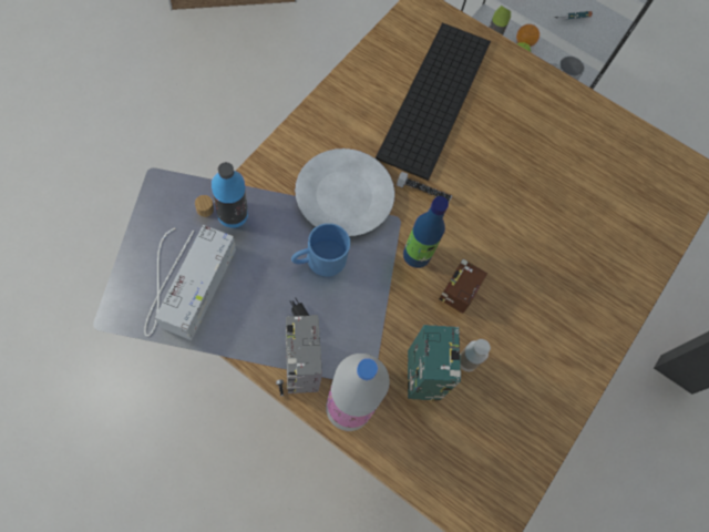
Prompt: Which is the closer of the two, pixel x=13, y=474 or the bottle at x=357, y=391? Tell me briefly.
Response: The bottle at x=357, y=391 is nearer the lens.

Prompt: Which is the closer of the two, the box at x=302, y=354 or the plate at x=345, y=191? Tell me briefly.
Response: The box is nearer the lens.

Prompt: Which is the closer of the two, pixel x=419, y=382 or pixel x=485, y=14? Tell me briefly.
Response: Pixel x=419, y=382 is nearer the lens.

